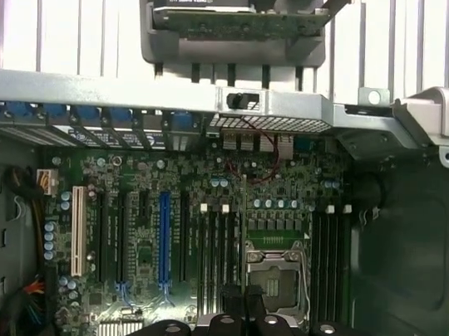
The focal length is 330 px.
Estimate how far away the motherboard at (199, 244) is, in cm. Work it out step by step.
Actual size ≈ 27.8 cm
Opposite edges: (44, 256), (317, 236)
Apparent size = sqrt((317 - 44)^2 + (256 - 236)^2) = 274 px
Depth = focal length * actual size / apparent size = 330 * 27.8 / 274 = 33.5 cm
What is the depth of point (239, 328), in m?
0.104
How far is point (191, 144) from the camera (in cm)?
28.3
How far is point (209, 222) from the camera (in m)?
0.341
